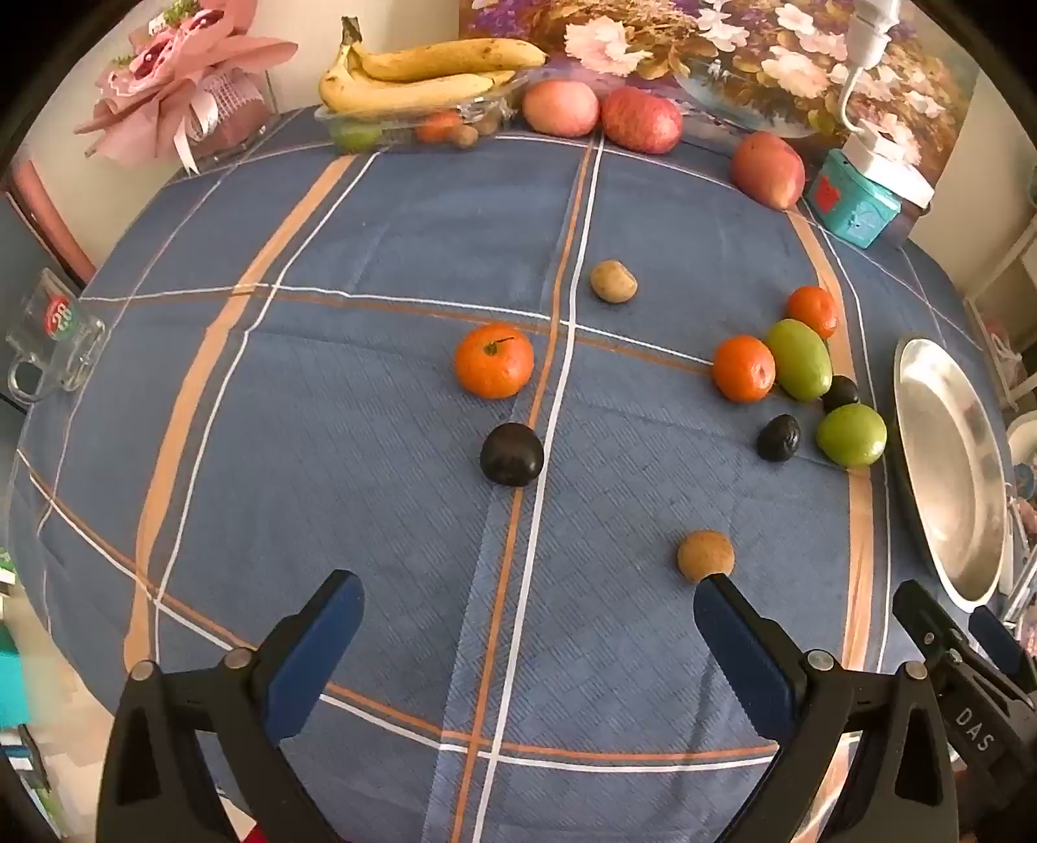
**In the picture, if the brown fruit at (705, 555) slid a little to the left, would the sideways gap between the brown fruit at (705, 555) and the plum at (511, 454) widen?**
no

**In image pixel coordinates, with x growing rightward, does the brown fruit at (705, 555) have a larger x value than the plum at (511, 454)?**
yes

